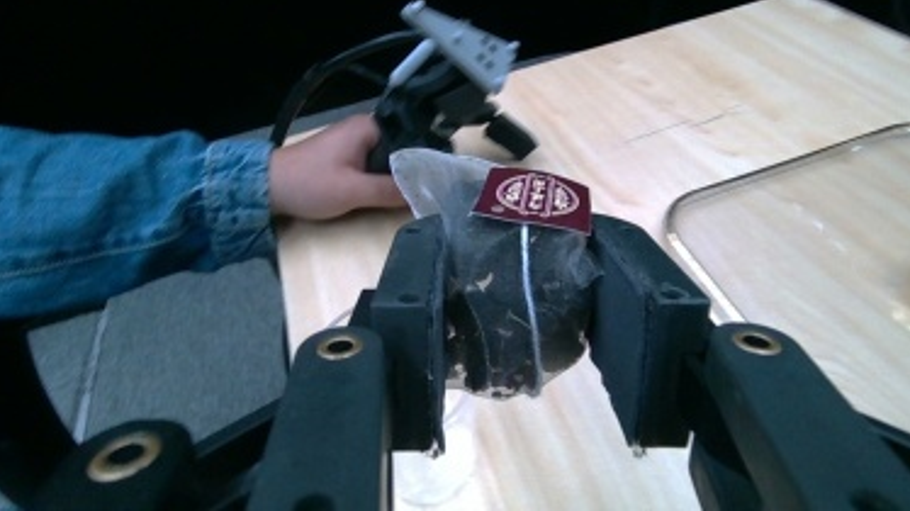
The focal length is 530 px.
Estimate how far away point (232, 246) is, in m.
0.382
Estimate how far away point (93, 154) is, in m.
0.354
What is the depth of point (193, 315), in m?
1.208
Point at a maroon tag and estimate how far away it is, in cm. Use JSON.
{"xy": [534, 198], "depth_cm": 9.8}
